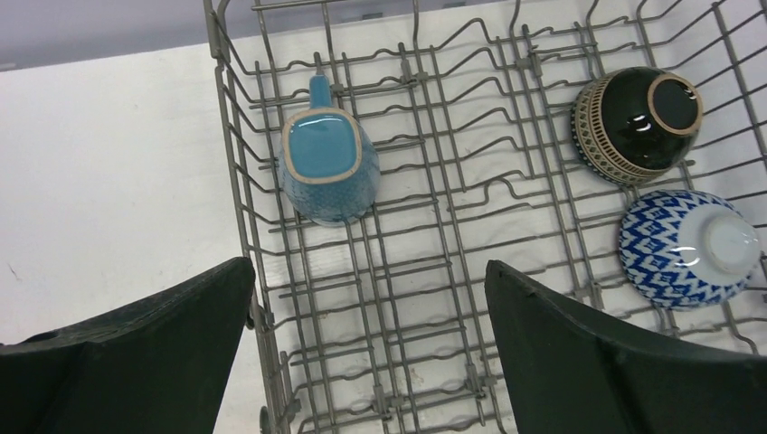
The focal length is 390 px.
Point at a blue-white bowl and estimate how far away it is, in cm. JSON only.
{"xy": [691, 249], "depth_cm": 32.1}
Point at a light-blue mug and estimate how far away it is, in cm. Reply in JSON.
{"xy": [328, 169], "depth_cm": 25.0}
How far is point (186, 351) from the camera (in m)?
0.100
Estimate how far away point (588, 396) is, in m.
0.074
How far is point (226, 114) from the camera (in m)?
0.274
